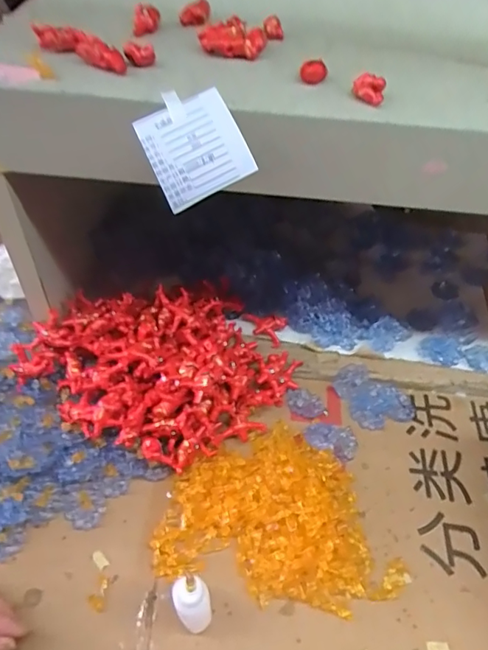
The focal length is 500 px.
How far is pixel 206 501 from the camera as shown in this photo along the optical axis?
0.414 metres

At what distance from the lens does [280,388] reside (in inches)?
19.37

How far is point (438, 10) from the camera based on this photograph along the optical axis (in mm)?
432

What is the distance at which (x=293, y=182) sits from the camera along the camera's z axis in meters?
0.339

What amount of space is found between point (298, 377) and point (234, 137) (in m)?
0.271

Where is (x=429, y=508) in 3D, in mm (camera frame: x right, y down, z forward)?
(162, 160, 435)

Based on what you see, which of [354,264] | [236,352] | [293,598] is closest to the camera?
[293,598]

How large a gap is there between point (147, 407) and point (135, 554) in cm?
11.7

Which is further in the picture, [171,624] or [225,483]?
[225,483]

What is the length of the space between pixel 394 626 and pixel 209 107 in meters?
0.389

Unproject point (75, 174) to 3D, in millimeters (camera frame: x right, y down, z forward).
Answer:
(-119, -106, 351)

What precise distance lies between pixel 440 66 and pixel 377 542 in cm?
38.0

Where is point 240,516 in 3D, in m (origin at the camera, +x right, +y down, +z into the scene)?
(-0.003, 0.155, 0.403)

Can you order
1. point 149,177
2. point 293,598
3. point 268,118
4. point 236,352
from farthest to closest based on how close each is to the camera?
point 236,352, point 293,598, point 149,177, point 268,118

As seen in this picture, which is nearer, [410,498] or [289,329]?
[410,498]

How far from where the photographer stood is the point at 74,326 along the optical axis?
0.474 meters

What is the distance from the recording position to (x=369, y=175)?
0.334 metres

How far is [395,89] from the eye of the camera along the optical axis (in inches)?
13.30

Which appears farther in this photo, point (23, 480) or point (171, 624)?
point (23, 480)

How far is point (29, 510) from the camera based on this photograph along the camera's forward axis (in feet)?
1.338

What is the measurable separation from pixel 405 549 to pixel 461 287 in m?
0.320

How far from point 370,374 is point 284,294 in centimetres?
12.7

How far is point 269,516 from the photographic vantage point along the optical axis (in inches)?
15.85
